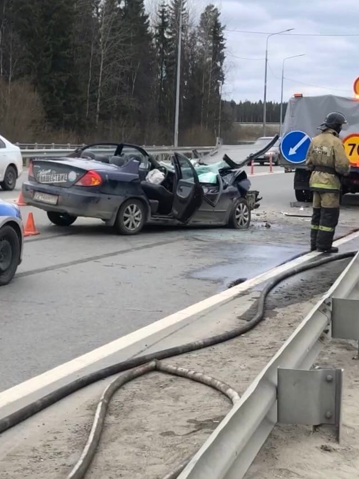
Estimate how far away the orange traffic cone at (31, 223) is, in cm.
1242.2
